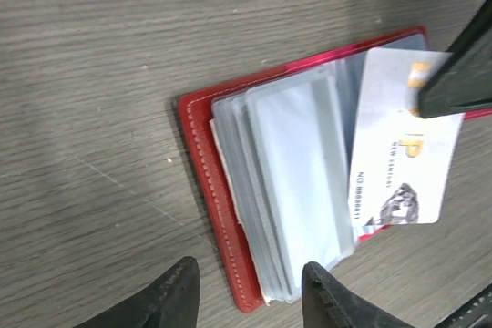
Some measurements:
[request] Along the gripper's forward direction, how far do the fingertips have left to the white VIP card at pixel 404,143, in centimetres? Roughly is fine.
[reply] Approx. 7 centimetres
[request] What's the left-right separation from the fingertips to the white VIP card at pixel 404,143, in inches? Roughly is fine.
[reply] Right: 3 inches
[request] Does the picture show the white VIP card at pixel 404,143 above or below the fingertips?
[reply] Above
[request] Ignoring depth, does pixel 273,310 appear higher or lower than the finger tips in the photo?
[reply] Lower
